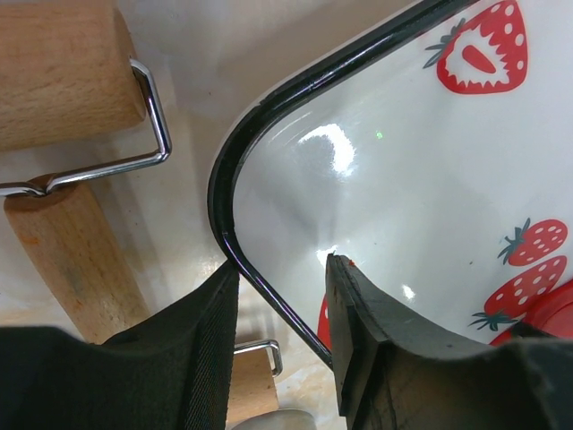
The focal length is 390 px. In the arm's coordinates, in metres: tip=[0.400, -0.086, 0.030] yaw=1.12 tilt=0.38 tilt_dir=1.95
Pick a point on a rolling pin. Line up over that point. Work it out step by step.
Rolling pin: pixel (20, 81)
Where the gripper would land: (282, 251)
Offset right in the image ≈ -0.060 m
Offset up in the image ≈ 0.079 m
Image right, in the arm's axes = (cos(yaw), sin(yaw)) = (cos(1.12), sin(1.12)) = (0.436, 0.900)
Image up, in the arm's axes = (-sin(yaw), cos(yaw)) = (-0.900, 0.436)
Move = offset right * image right + offset up * image up = -0.060 * (0.436, 0.900) + 0.079 * (-0.900, 0.436) = (-0.097, -0.020) m
Goal = tip + move = (0.400, -0.086) + (-0.097, -0.020) = (0.303, -0.106) m
Length of the move = sqrt((-0.097)^2 + (-0.020)^2) = 0.099 m
Lined up before the move (within 0.02 m)? 0.099 >= 0.02, so no
